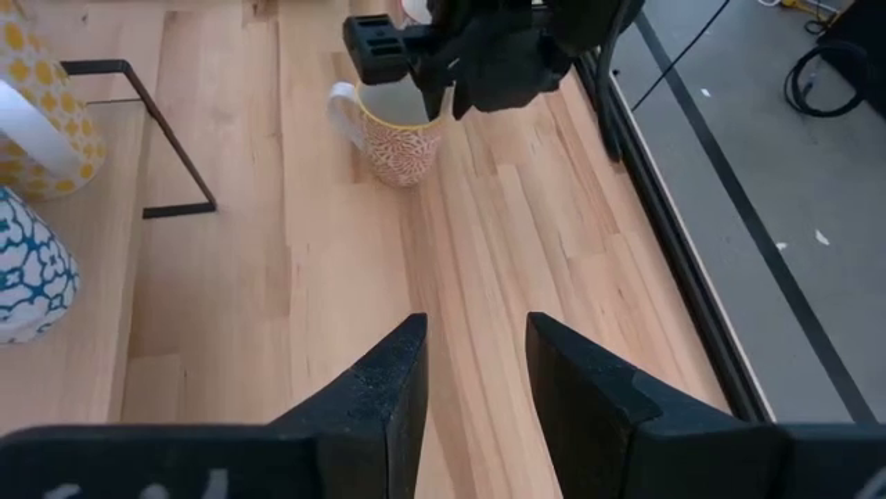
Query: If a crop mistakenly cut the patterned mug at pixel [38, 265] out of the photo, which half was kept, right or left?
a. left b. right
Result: b. right
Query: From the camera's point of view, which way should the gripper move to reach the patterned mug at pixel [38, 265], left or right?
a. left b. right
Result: a. left
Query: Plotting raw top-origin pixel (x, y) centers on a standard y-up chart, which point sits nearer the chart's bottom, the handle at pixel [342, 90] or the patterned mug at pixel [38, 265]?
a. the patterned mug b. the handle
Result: b. the handle
